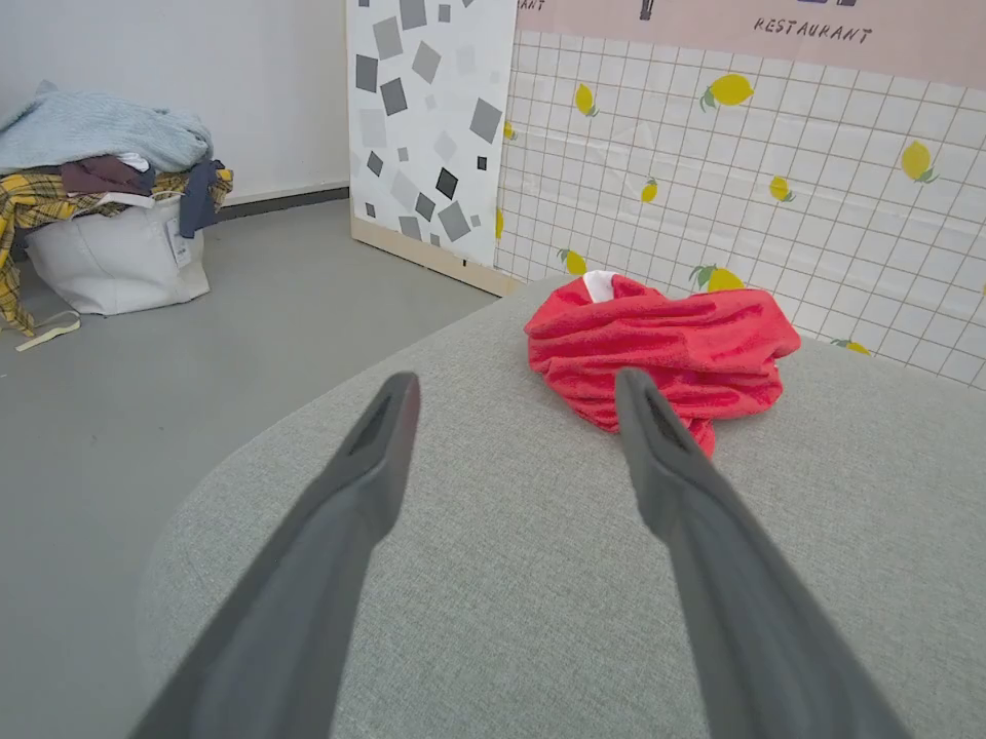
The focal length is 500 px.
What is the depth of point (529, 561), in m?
0.247
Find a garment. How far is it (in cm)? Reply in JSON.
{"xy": [667, 350], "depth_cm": 30.1}
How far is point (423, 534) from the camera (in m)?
0.257
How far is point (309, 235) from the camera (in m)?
1.654
